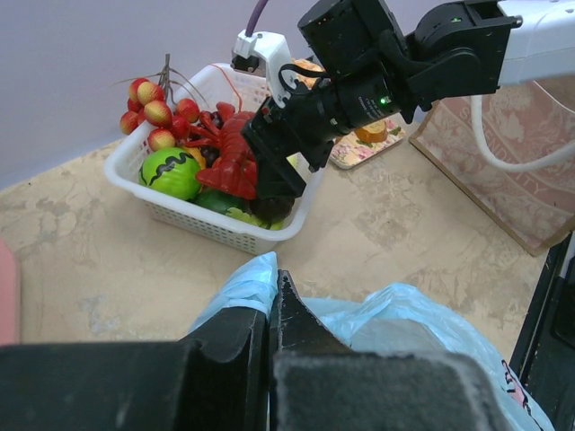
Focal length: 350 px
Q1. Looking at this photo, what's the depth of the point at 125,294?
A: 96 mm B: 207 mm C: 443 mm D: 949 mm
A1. C: 443 mm

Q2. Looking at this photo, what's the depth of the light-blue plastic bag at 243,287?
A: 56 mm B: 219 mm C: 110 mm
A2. C: 110 mm

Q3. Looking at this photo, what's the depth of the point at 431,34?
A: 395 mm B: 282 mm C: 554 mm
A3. B: 282 mm

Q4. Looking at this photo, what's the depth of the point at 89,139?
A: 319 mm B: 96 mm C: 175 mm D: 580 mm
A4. D: 580 mm

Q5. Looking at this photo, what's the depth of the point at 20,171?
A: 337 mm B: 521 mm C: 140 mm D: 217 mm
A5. B: 521 mm

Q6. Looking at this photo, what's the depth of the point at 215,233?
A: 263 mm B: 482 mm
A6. B: 482 mm

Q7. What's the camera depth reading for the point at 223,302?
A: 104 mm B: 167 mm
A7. A: 104 mm

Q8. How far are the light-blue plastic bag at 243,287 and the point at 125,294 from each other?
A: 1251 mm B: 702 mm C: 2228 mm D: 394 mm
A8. D: 394 mm

